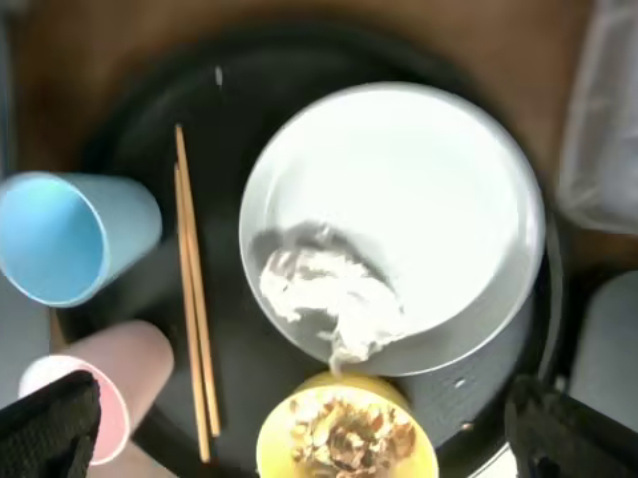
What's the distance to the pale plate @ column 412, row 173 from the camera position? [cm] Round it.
It's 29 centimeters away.
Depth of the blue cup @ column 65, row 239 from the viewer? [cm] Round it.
Approximately 29 centimeters.
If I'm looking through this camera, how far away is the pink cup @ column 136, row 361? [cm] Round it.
I'd say 30 centimeters.
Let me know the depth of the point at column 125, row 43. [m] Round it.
The camera is 0.32 meters from the point at column 125, row 43.
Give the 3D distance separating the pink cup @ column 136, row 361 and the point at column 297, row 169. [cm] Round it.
It comes to 18 centimeters.
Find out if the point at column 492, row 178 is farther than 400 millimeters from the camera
no
